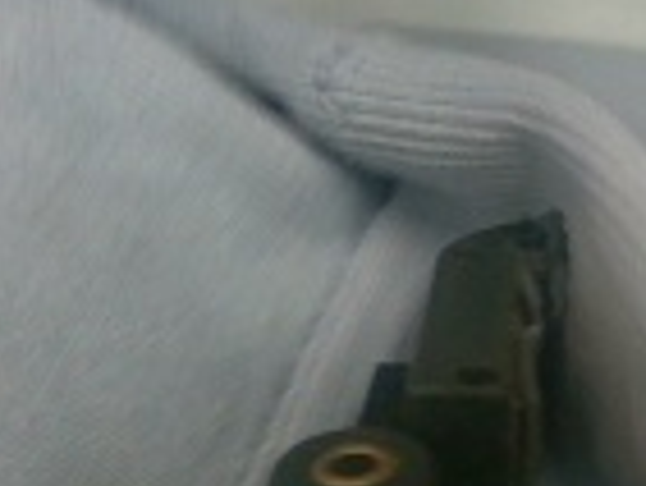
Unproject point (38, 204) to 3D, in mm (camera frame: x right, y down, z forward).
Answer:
(-34, -5, 135)

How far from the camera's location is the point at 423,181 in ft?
0.41

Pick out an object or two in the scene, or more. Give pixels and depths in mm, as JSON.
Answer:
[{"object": "knit", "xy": [634, 281], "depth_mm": 89}]

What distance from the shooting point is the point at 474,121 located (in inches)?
4.42

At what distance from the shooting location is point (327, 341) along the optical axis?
0.12m

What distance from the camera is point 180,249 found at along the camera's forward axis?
0.427ft

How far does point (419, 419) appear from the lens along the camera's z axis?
7.6 centimetres

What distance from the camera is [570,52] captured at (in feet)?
0.51

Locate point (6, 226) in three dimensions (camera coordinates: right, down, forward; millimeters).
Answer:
(-38, -2, 133)

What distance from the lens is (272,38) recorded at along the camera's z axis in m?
0.14

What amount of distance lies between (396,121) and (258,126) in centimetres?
2.3

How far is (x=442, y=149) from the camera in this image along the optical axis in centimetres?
11.9

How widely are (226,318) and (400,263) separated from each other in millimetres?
22

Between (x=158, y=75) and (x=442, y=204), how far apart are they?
0.04 m

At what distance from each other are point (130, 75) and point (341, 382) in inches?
2.11

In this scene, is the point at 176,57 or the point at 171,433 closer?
the point at 171,433

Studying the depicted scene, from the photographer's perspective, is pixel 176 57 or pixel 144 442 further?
pixel 176 57
